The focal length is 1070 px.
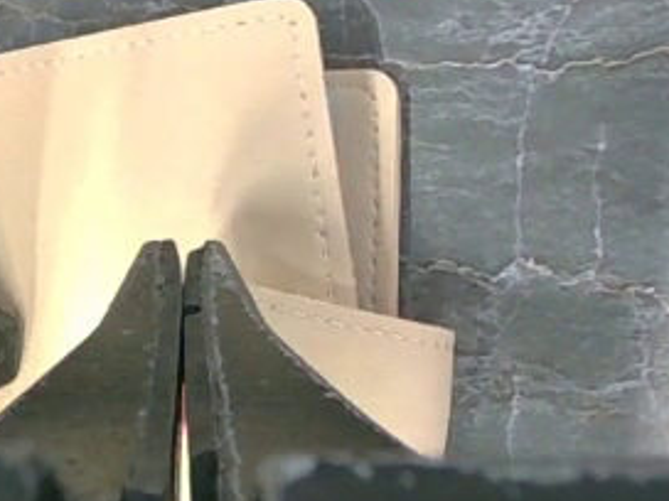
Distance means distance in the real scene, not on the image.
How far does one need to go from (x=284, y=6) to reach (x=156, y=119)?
2.6 cm

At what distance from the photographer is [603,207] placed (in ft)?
0.535

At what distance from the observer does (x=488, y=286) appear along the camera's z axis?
0.168 m

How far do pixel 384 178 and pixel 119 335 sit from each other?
71 millimetres

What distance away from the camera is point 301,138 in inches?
6.24

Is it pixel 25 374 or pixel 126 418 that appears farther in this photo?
pixel 25 374

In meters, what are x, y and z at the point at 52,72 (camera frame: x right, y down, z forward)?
(-0.046, -0.029, 0.166)

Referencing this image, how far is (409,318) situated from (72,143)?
0.197ft

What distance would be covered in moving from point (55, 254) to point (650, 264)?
0.091 metres

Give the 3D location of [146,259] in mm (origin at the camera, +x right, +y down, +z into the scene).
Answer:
(-24, 1, 136)

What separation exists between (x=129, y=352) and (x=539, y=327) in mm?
82

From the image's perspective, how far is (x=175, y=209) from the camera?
0.537 feet

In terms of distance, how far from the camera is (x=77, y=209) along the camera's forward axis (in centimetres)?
16.7

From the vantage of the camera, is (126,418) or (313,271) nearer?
(126,418)

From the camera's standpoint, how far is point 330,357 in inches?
6.21

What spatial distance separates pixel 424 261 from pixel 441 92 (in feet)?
0.087

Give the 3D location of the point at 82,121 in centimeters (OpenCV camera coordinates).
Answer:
(-4.0, -2.1, 16.5)

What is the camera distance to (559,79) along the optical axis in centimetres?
16.4

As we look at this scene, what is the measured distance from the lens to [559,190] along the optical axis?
16.5cm

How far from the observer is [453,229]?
16.9cm
